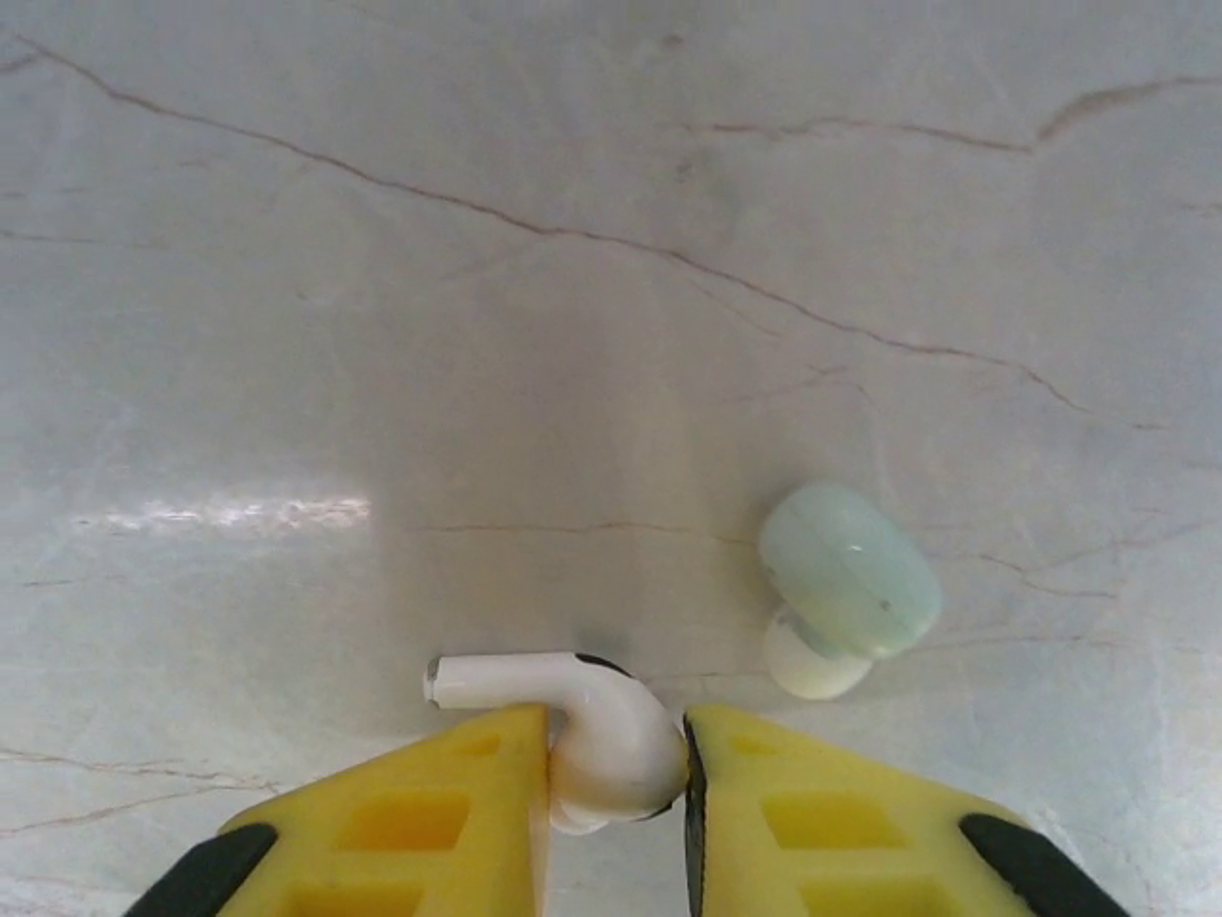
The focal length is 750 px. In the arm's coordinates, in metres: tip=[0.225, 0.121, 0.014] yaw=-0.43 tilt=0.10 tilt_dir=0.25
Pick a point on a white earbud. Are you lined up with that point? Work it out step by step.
White earbud: at (608, 730)
Spot straight below the gripper: (614, 744)
Error right in the image ≈ -0.001 m
Error up in the image ≈ 0.004 m
Image right, in the arm's axes = (cos(yaw), sin(yaw)) = (cos(-0.43), sin(-0.43)) = (0.909, -0.417)
Image up, in the arm's axes = (-sin(yaw), cos(yaw)) = (0.417, 0.909)
Move = error right × image right + error up × image up = -0.001 × (0.909, -0.417) + 0.004 × (0.417, 0.909) = (0.001, 0.004) m
Goal = tip + move = (0.225, 0.121) + (0.001, 0.004) = (0.226, 0.125) m
Distance to move = √(0.001² + 0.004²) = 0.004 m
Lined up (within 0.02 m)? 0.004 < 0.02, so yes
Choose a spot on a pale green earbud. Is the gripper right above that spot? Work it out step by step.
Pale green earbud: at (850, 574)
Spot straight below the gripper: (614, 744)
Error right in the image ≈ 0.026 m
Error up in the image ≈ 0.025 m
Image right, in the arm's axes = (cos(yaw), sin(yaw)) = (cos(-0.43), sin(-0.43)) = (0.909, -0.417)
Image up, in the arm's axes = (-sin(yaw), cos(yaw)) = (0.417, 0.909)
Move = error right × image right + error up × image up = 0.026 × (0.909, -0.417) + 0.025 × (0.417, 0.909) = (0.034, 0.012) m
Goal = tip + move = (0.225, 0.121) + (0.034, 0.012) = (0.259, 0.133) m
Distance to move = √(0.034² + 0.012²) = 0.036 m
Lined up (within 0.02 m)? 0.036 ≥ 0.02, so no
